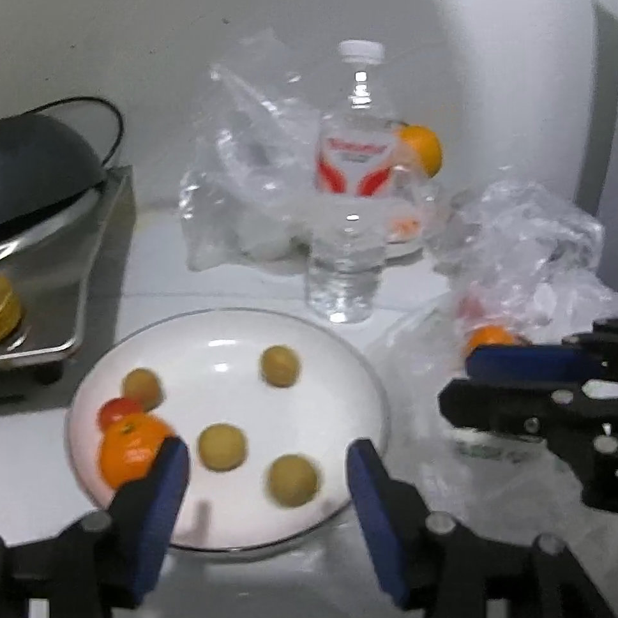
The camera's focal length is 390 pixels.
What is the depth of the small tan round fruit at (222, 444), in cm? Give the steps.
True size ≈ 2.5 cm
Edges: (222, 423), (222, 471)
Size in the image = 471 − 423 = 48 px
Depth = focal length × true size ÷ size in the image = 390 × 2.5 ÷ 48 = 20.3 cm
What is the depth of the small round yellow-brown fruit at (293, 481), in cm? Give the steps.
True size ≈ 2.5 cm
Edges: (267, 481), (319, 481)
Size in the image = 319 − 267 = 52 px
Depth = focal length × true size ÷ size in the image = 390 × 2.5 ÷ 52 = 18.8 cm
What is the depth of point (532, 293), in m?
0.273
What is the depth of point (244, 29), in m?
0.430
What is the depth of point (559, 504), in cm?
17.6
